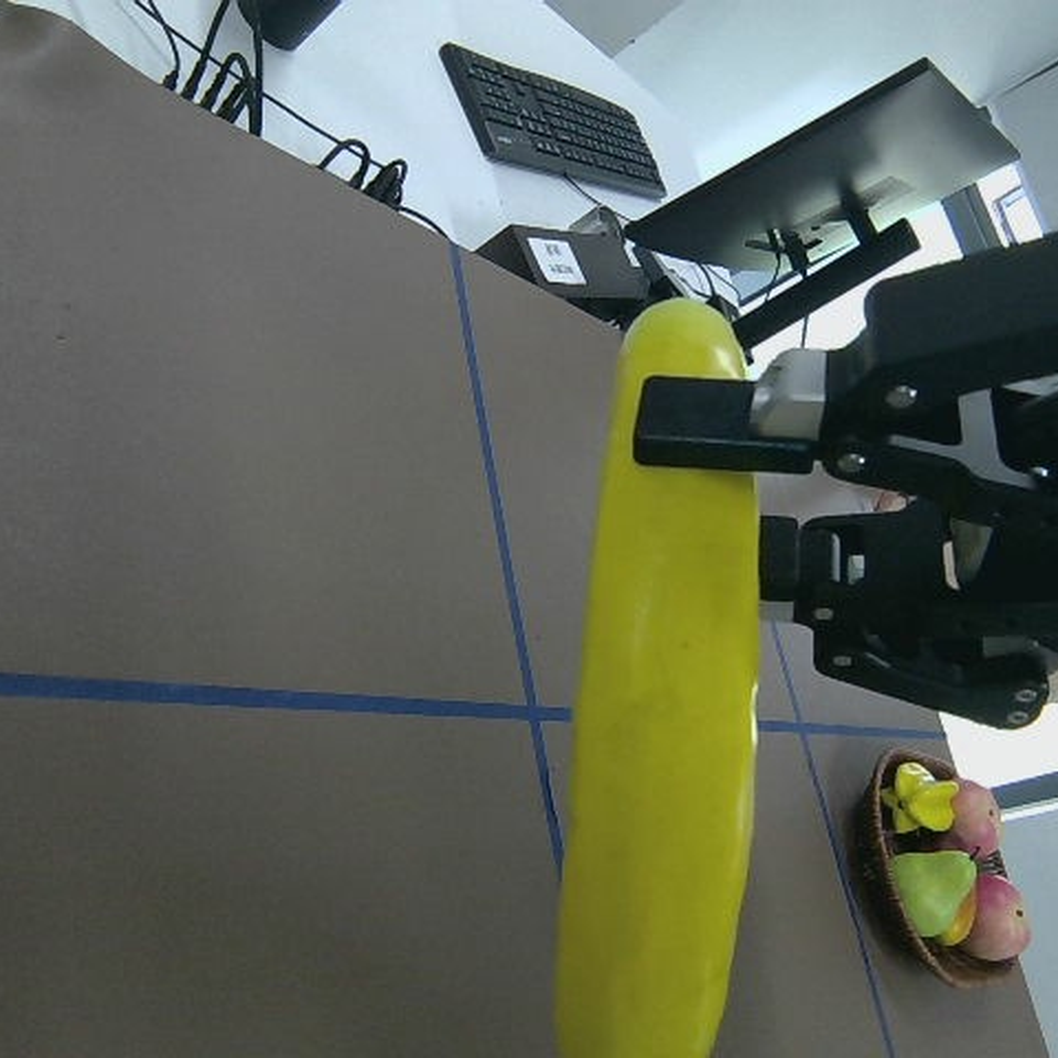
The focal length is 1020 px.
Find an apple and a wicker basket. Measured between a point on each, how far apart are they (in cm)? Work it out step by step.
Apple: at (999, 935), depth ≈ 100.6 cm
Wicker basket: at (878, 843), depth ≈ 97.8 cm
Gap across the image ≈ 16.4 cm
Depth gap = 100.6 - 97.8 = 2.8 cm
Distance = √(gap across the image² + depth gap²) = √(16.4² + 2.8²) = 16.6 cm
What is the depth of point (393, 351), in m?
0.73
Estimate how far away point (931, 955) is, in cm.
96.0
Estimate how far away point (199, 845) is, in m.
0.48
